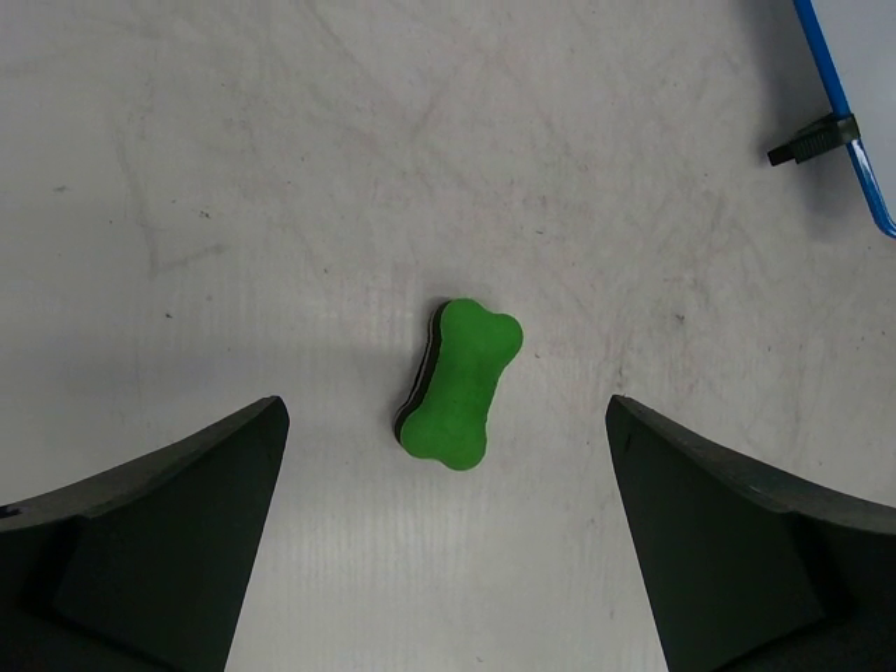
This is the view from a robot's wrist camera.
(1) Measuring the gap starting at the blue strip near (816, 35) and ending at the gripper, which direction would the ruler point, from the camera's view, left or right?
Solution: left
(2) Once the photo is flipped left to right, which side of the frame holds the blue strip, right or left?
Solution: left
